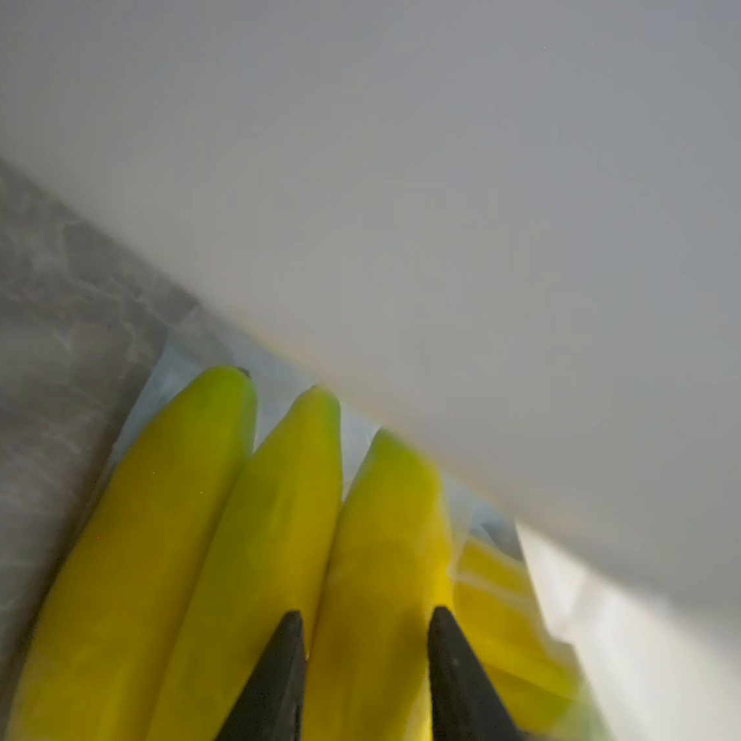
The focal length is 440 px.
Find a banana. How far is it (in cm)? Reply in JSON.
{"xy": [111, 615], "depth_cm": 9.7}
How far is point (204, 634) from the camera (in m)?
0.096
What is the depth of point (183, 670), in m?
0.094
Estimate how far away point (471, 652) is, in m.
0.080
